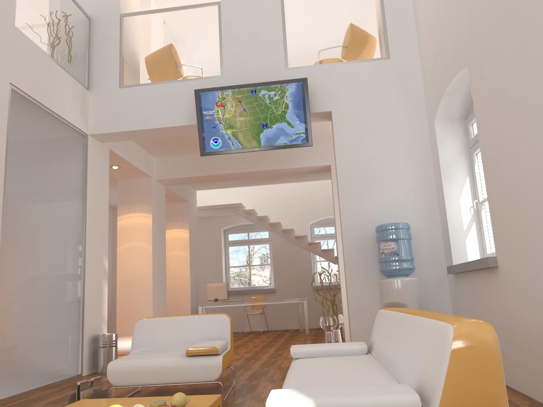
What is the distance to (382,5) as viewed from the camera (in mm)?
5989

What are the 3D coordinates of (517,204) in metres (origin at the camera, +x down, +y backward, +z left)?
(0.01, -3.22, -1.69)

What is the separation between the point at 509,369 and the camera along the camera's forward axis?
3.62m

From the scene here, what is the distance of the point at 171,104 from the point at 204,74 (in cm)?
58

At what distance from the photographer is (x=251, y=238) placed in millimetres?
14245

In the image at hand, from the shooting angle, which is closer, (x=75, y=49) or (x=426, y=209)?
(x=426, y=209)

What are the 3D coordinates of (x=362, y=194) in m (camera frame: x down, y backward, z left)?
(-0.10, -5.54, -1.07)

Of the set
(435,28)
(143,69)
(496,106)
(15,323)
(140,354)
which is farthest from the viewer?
(143,69)

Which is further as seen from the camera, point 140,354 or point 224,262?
point 224,262

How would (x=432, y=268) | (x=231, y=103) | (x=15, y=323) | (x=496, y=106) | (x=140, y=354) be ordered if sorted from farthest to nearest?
1. (x=231, y=103)
2. (x=432, y=268)
3. (x=15, y=323)
4. (x=140, y=354)
5. (x=496, y=106)

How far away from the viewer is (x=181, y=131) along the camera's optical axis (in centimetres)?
618

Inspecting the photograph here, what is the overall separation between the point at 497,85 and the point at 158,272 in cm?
640

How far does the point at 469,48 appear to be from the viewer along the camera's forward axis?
3944mm

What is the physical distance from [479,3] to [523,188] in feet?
5.04

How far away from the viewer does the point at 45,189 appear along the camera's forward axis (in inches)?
201

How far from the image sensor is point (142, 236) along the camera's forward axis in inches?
320

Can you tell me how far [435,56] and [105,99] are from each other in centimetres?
411

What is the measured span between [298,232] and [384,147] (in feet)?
21.5

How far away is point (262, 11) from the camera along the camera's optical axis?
616 centimetres

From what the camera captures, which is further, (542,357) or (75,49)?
(75,49)

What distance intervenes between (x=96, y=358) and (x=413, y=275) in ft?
12.8

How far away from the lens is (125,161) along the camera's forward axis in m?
7.33

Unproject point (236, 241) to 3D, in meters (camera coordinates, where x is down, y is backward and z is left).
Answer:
(1.01, -12.48, 0.92)
